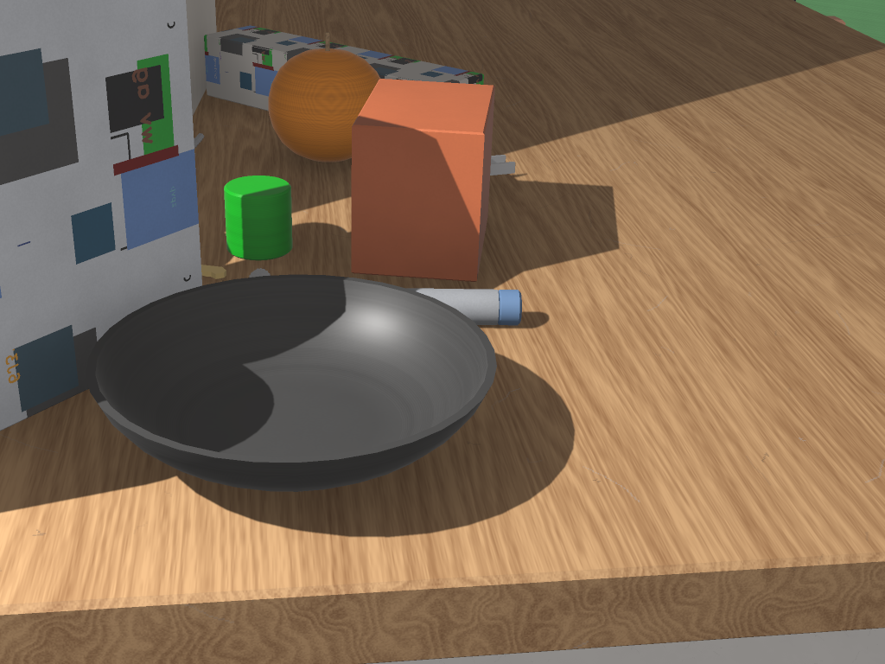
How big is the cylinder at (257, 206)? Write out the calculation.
True size ≈ 4.0 cm
Edges: (256, 175), (260, 259)
Apparent size = √((260 - 256)² + (259 - 175)²) = 84 px
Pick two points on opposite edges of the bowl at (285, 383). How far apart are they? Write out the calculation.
True size ≈ 13.0 cm
Edges: (87, 383), (493, 383)
Apparent size = 493 - 87 = 406 px
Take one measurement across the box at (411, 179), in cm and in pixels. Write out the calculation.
True size ≈ 6.2 cm
Edges: (352, 176), (489, 183)
Apparent size = √((489 - 352)² + (183 - 176)²) = 137 px
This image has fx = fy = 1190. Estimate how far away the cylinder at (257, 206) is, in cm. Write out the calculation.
Distance from the camera = focal length · true size / apparent size = 1190 · 4.0 / 84 = 56.7 cm
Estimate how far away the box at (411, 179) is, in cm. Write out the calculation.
Distance from the camera = focal length · true size / apparent size = 1190 · 6.2 / 137 = 53.9 cm
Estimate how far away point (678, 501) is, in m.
0.385
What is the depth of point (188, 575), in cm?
34.2
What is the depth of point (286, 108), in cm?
65.5
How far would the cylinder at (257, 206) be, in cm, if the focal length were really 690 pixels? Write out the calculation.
Distance from the camera = focal length · true size / apparent size = 690 · 4.0 / 84 = 32.9 cm
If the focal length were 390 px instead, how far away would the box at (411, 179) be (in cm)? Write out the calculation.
Distance from the camera = focal length · true size / apparent size = 390 · 6.2 / 137 = 17.6 cm
